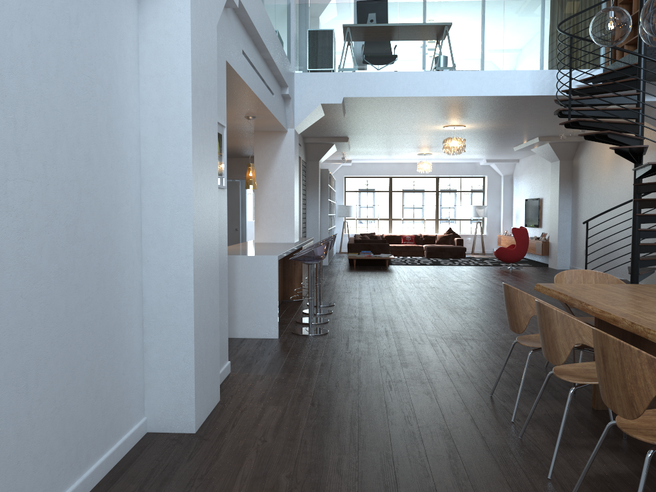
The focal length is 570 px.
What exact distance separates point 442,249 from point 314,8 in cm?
970

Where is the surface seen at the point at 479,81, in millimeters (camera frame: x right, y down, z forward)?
(2179, -2364, 8222)

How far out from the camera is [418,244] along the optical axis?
1799 cm

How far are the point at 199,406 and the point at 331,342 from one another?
2.42 m

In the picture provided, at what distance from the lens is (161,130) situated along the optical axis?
3270 millimetres

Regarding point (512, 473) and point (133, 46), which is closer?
point (512, 473)

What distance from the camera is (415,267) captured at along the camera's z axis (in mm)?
13916

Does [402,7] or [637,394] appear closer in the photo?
[637,394]

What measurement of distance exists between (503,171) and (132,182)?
16693 mm

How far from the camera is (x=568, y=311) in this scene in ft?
14.2

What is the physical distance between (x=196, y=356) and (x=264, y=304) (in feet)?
8.31

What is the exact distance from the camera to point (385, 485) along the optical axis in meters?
2.71

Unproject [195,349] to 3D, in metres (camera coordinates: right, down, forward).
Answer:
(-0.78, 0.61, 3.36)

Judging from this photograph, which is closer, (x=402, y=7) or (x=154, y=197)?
(x=154, y=197)

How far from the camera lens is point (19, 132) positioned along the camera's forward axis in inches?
83.3

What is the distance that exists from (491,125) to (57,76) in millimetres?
9707

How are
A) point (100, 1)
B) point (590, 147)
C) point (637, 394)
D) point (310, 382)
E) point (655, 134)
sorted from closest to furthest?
point (637, 394), point (100, 1), point (310, 382), point (655, 134), point (590, 147)

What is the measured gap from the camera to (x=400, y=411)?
12.2 feet

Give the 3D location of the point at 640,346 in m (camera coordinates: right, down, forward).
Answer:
(2.04, 0.66, 3.73)

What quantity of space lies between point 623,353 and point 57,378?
7.34 ft

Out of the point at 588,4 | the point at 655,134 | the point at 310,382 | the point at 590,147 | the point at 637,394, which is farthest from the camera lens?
the point at 590,147

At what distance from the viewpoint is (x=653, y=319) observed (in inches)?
116

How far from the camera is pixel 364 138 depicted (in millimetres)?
12857
